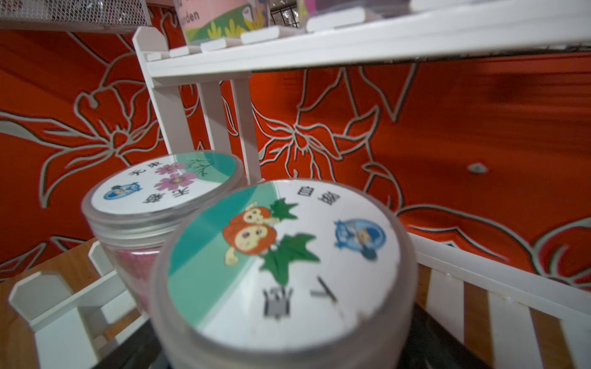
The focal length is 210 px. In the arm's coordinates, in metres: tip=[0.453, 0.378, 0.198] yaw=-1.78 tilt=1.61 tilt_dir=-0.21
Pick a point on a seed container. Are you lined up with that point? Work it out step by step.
Seed container: at (280, 255)
Spot straight below the gripper: (290, 297)
Offset right in the picture: about 0.000 m
Offset up in the picture: about -0.015 m, after correcting for the viewing angle (in raw pixels, the point is above the landing spot)
Picture right, in the arm's axes = (cos(yaw), sin(yaw)) = (cos(-1.78), sin(-1.78)) = (-0.208, -0.978)
Picture up, in the arm's axes = (-sin(yaw), cos(yaw)) = (0.978, -0.208)
Move = offset right * picture right + offset up * picture up = 0.000 * (-0.208, -0.978) + (-0.015) * (0.978, -0.208) = (-0.015, 0.003) m
Target = tip + move = (0.453, 0.378) + (-0.015, 0.003) = (0.438, 0.381) m
Distance to move = sqrt((-0.015)^2 + 0.003^2) = 0.015 m
Lined up (within 0.02 m)? 0.015 < 0.02, so yes
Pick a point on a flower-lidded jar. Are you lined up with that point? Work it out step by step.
Flower-lidded jar: at (163, 186)
Spot straight below the gripper: (290, 297)
Offset right in the picture: about -0.066 m
Offset up in the picture: about 0.034 m
Picture right, in the arm's axes = (cos(yaw), sin(yaw)) = (cos(-1.78), sin(-1.78)) = (-0.208, -0.978)
Picture up, in the arm's axes = (-sin(yaw), cos(yaw)) = (0.978, -0.208)
Move = offset right * picture right + offset up * picture up = -0.066 * (-0.208, -0.978) + 0.034 * (0.978, -0.208) = (0.047, 0.057) m
Target = tip + move = (0.453, 0.378) + (0.047, 0.057) = (0.500, 0.435) m
Distance to move = sqrt(0.047^2 + 0.057^2) = 0.074 m
Lined up (within 0.02 m)? 0.074 >= 0.02, so no
